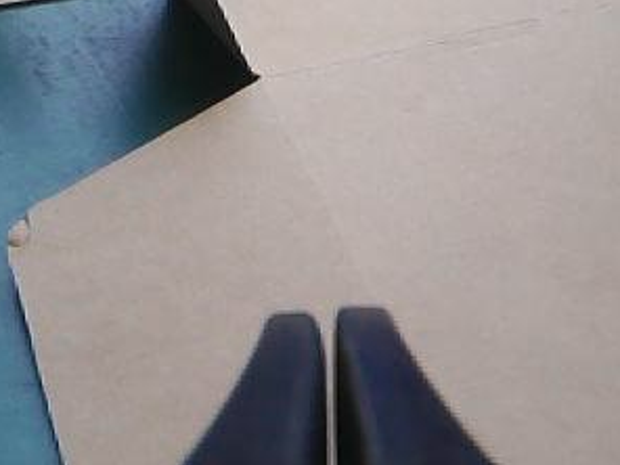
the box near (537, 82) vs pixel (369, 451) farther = box near (537, 82)
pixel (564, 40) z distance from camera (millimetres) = 441
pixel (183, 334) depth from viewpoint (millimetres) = 319
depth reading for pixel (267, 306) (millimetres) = 329
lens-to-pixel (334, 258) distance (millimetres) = 345
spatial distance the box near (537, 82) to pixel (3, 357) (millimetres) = 235
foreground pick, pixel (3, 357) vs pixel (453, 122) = pixel (3, 357)
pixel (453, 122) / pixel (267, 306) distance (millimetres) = 117
